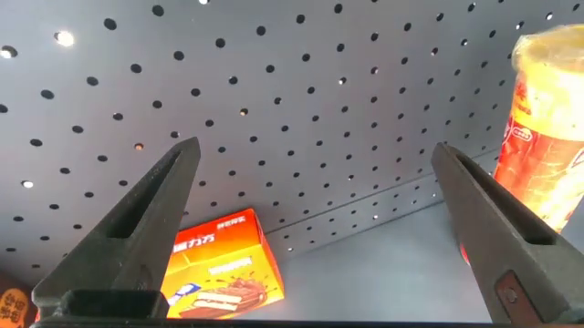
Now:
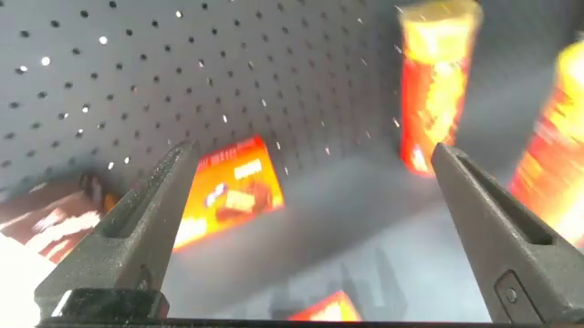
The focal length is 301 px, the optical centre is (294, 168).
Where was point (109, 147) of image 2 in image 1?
[9, 225]
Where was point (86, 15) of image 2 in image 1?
out of view
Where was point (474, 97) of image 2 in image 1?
hidden
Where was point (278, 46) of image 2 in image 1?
[290, 84]
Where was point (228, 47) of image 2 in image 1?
[204, 84]
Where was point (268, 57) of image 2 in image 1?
[273, 100]
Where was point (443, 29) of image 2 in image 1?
out of view
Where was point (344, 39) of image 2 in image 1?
[398, 76]
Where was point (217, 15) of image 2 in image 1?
[182, 31]
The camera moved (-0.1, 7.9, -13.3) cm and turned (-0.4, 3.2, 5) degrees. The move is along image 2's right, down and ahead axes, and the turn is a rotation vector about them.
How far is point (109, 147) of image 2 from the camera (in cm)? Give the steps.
Same point in image 1: (9, 225)
Lens distortion: small
With the camera's turn undone = (9, 225) rotated by (0.4, -3.2, -5) degrees = (-18, 253)
Parallax in x = -18 - 109 = -127 px
Pixels from centre = -18 - 294 = -312 px
Depth = (focal length · move right - pixels from centre · move ahead) / parallax = (301 · (-0.1) - (-312) · (-13.3)) / (-127) = (-30.1 - 4149.6) / (-127) = -4179.7 / (-127) = 32.9 cm
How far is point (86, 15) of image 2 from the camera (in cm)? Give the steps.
Same point in image 1: out of view, so can't triangulate
Depth by eye ≈ 25.1 cm
